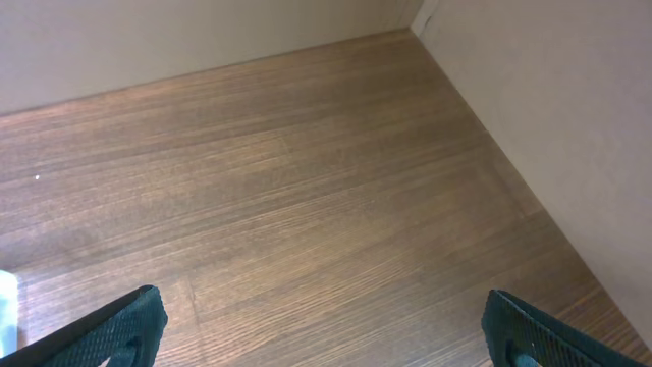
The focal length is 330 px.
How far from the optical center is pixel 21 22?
0.34m

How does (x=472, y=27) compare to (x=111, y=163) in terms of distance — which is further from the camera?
(x=472, y=27)

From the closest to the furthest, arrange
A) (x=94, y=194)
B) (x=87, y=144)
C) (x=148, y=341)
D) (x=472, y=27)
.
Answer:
(x=148, y=341), (x=94, y=194), (x=87, y=144), (x=472, y=27)

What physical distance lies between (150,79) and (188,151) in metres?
0.13

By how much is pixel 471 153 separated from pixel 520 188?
0.09m

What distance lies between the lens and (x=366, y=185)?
454 millimetres

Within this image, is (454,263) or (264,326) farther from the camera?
(454,263)

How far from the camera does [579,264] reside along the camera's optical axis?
45.0 cm

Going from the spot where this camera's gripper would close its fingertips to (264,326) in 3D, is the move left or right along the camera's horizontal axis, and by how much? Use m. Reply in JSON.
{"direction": "left", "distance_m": 0.063}

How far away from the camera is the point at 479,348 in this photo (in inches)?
15.02

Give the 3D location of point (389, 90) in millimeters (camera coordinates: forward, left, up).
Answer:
(539, -109, 150)

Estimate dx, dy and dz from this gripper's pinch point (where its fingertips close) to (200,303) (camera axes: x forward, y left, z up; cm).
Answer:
(26.4, 13.4, -9.7)

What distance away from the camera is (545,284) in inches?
16.91

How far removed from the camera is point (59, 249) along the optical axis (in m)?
0.36

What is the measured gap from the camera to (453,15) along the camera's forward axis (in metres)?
0.53

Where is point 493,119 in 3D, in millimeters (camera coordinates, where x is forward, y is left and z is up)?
(519, -269, 99)

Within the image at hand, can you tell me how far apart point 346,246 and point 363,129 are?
181 mm

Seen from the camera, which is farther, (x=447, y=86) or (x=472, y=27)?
(x=447, y=86)

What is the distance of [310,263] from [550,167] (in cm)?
36.0

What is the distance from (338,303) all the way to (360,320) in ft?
0.10

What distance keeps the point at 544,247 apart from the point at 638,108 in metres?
0.20

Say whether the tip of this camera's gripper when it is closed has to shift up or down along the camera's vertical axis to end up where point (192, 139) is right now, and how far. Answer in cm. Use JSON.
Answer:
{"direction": "up", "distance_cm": 9.3}

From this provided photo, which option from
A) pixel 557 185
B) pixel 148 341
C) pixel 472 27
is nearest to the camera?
pixel 148 341

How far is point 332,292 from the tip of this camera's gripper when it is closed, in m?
0.30

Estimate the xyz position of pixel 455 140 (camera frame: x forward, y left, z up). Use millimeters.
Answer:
(514, -207, 66)

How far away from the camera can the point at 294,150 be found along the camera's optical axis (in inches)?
18.18

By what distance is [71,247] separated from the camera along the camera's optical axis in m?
0.36
